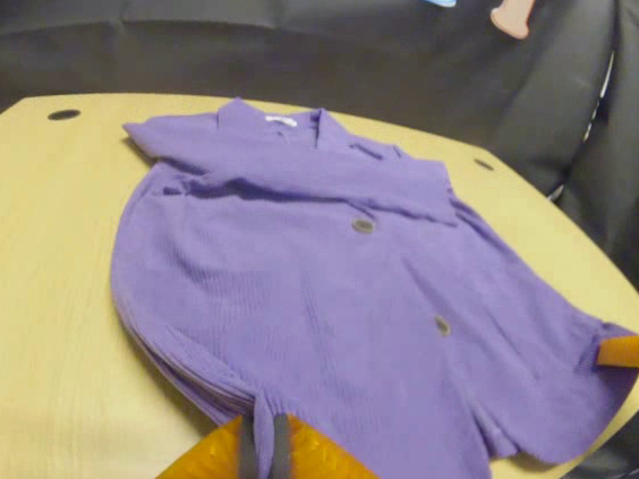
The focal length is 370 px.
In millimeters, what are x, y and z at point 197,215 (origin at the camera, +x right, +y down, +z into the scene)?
(-115, -27, 329)

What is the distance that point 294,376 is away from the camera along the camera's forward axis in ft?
0.698

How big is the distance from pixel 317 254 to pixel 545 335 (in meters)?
0.258

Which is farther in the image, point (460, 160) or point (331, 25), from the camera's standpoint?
point (460, 160)

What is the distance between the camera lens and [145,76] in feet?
2.198

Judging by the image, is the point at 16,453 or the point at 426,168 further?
the point at 426,168

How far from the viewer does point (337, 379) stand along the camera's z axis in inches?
8.63

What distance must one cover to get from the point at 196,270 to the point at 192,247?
30 mm

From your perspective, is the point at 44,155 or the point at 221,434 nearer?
the point at 221,434

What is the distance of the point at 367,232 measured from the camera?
38.2 centimetres

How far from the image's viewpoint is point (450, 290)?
0.333 meters

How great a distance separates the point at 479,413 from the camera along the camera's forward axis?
21.2 cm

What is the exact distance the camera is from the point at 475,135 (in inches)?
38.19

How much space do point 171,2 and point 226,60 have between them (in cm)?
20.6

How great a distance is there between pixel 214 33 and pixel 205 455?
82.6 centimetres

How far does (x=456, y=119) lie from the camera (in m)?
0.924

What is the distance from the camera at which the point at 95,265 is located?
249 mm

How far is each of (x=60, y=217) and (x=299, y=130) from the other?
0.454 m

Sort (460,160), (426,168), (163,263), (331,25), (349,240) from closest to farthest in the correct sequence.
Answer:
(163,263)
(349,240)
(426,168)
(331,25)
(460,160)

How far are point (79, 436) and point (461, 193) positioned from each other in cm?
63.9

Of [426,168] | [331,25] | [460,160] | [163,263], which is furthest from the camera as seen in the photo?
[460,160]

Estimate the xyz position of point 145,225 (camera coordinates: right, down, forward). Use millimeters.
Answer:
(-155, -16, 299)

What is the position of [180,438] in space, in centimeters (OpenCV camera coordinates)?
(-7.3, 12.4, 15.9)
